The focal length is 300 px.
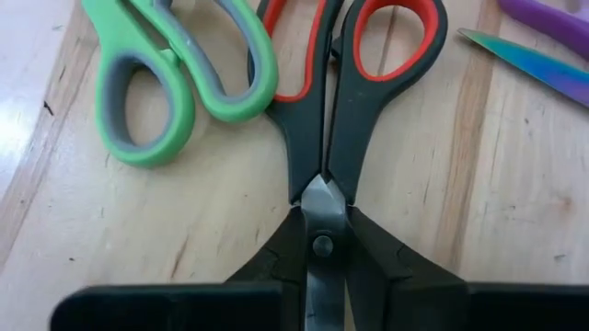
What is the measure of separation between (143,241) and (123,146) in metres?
0.036

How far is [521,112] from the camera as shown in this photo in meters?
0.117

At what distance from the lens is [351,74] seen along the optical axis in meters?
0.108

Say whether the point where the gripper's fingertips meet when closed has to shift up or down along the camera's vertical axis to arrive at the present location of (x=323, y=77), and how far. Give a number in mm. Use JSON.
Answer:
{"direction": "up", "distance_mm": 53}

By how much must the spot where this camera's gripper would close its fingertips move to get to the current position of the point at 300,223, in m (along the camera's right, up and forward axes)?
(-0.009, 0.002, -0.018)

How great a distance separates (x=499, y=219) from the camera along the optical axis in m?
0.110

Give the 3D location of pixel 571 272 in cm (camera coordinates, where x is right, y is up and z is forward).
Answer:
(9.8, -3.8, 10.6)

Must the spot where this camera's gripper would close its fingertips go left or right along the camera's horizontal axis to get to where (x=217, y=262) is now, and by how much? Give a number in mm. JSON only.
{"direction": "left", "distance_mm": 39}

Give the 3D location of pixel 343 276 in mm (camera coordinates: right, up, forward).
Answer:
(15, -35, 95)

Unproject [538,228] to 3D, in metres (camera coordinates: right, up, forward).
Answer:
(0.089, -0.022, 0.109)

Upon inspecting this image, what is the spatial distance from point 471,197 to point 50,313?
0.529ft

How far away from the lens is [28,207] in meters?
0.114

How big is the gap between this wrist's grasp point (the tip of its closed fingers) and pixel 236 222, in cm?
3.3

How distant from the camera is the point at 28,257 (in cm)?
11.1

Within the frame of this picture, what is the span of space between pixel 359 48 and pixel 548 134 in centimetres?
8.2

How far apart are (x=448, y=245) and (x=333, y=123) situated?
0.061 m

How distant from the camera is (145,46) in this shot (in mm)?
115

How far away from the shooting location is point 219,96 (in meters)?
0.108

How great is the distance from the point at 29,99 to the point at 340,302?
147 millimetres

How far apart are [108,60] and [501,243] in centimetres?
16.4

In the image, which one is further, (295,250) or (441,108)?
(441,108)

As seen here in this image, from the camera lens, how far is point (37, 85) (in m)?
0.124

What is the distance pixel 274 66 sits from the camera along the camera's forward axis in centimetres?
10.7

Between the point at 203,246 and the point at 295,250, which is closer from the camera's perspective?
the point at 295,250
